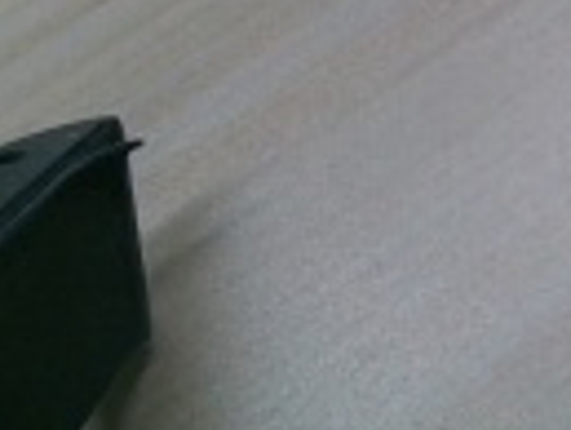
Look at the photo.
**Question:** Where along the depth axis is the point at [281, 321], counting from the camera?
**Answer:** 0.106 m

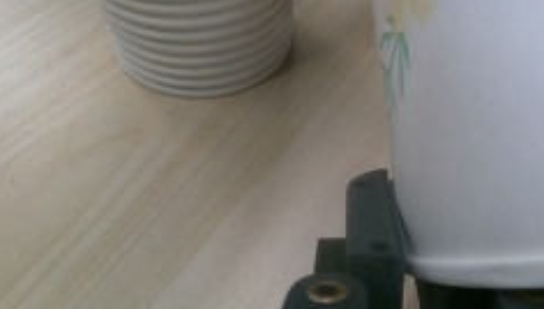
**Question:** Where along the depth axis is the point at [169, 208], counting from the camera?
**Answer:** 0.171 m

